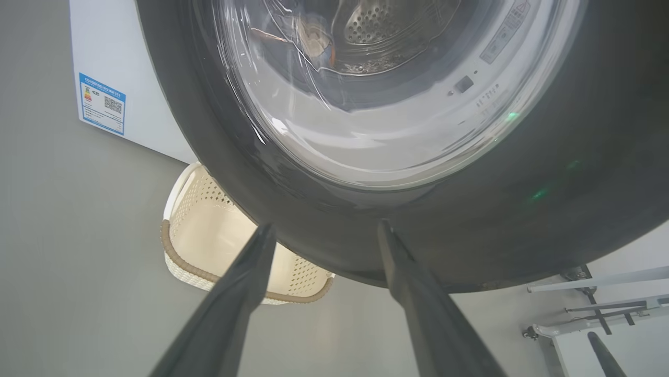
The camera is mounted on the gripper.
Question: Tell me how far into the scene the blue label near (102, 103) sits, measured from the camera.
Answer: 15.4in.

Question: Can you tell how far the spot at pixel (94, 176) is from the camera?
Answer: 16.3in.

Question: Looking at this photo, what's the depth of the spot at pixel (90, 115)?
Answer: 16.2in.

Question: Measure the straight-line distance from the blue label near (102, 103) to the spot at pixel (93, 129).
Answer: 3.6in.

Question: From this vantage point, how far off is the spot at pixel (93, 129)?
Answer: 17.5in.

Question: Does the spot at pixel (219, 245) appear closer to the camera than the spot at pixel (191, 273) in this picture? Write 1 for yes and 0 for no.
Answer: 0

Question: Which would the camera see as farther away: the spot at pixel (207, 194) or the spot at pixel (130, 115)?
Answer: The spot at pixel (207, 194).

